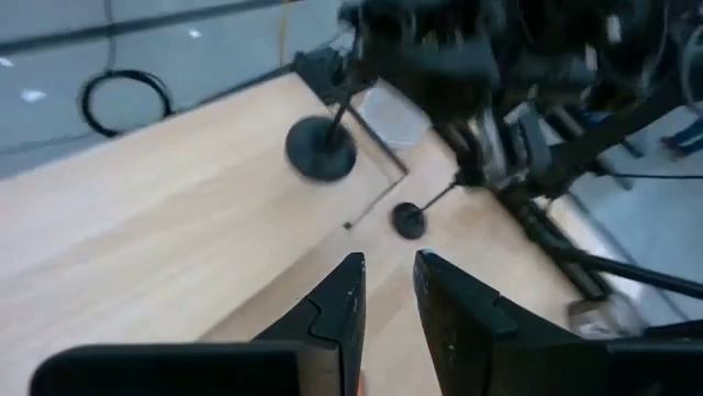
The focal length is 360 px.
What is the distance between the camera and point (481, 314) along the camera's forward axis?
0.218 feet

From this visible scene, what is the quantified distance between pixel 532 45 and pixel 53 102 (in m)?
1.647

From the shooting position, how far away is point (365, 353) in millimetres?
487

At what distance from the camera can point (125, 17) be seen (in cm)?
157.4

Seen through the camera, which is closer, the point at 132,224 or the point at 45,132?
the point at 132,224

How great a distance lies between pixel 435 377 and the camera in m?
0.514

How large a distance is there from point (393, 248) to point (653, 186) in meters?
3.143

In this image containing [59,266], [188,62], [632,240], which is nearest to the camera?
[59,266]

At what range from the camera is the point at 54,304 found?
25.7 cm

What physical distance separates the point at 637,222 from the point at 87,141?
3.169 m

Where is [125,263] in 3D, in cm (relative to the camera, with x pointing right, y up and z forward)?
(-18.6, -5.0, 28.8)

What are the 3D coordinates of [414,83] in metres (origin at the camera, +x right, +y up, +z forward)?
(0.036, 0.070, 0.209)

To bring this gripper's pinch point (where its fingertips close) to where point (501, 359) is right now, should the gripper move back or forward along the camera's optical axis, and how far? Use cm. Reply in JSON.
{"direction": "back", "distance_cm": 5.4}

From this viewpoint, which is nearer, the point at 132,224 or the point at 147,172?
the point at 132,224

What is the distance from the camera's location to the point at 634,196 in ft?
8.454

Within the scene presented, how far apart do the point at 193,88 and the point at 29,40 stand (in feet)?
1.940

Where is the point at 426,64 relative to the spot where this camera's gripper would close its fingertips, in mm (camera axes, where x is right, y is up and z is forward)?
(30, 96, 88)

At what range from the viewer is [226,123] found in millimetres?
386

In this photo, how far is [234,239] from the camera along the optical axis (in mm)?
334

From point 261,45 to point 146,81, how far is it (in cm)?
69.4

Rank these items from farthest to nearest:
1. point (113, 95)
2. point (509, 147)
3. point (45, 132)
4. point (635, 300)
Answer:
point (113, 95)
point (45, 132)
point (635, 300)
point (509, 147)

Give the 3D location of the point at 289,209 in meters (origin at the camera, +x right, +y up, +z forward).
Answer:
(-0.068, -0.008, 0.372)

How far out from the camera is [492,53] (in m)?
0.219

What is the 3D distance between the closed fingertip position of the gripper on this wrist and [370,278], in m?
0.444

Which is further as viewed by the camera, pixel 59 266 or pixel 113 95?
pixel 113 95

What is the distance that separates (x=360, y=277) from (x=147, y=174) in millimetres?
311

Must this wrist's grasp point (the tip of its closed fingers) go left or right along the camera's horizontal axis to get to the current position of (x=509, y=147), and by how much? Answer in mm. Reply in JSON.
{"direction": "right", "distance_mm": 82}
